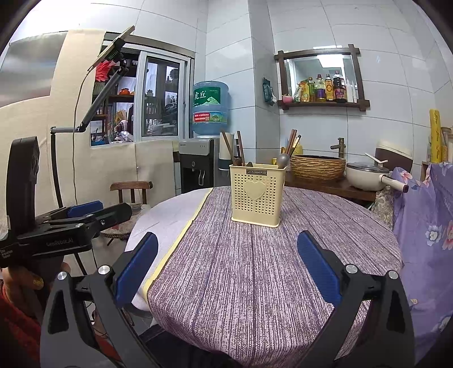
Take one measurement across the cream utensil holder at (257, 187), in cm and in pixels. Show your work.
Physical span ≈ 13.2 cm
Edge pixels: (231, 191), (281, 197)
Span in the image = √((281 - 231)² + (197 - 191)²) = 50 px
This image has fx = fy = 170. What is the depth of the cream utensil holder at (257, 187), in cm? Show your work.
Distance = focal length × physical span / span in the image = 170 × 13.2 / 50 = 44.9 cm
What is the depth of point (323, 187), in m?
0.83
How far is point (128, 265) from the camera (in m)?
0.07
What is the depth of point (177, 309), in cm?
18.4
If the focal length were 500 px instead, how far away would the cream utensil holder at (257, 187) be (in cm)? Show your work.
Distance = focal length × physical span / span in the image = 500 × 13.2 / 50 = 132.0 cm
